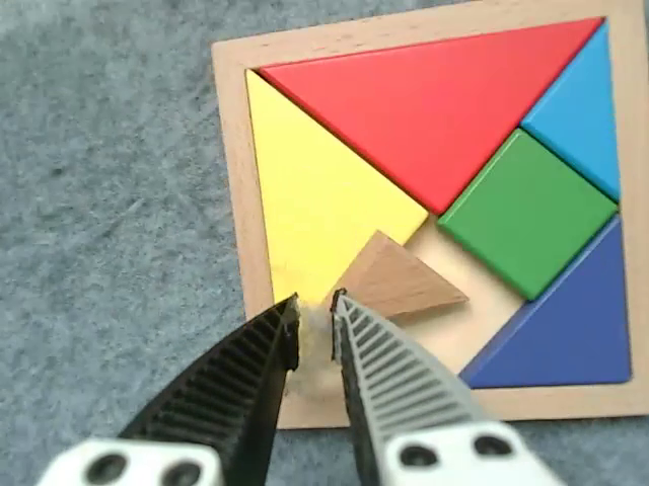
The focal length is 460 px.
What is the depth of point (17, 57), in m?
0.153
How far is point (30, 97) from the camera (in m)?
0.153
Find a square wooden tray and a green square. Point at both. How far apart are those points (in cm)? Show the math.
Square wooden tray: pixel (244, 181), depth ≈ 14.1 cm
Green square: pixel (526, 207), depth ≈ 12.7 cm
Offset in the image plane ≈ 8.1 cm
Depth offset = 14.1 - 12.7 = 1.4 cm
Distance = sqrt(offset in the image plane^2 + depth offset^2) = sqrt(8.1^2 + 1.4^2) = 8.2 cm
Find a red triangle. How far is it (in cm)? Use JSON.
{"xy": [425, 101], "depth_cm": 12.9}
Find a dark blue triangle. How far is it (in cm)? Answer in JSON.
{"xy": [568, 334], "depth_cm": 12.9}
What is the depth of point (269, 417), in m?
0.104
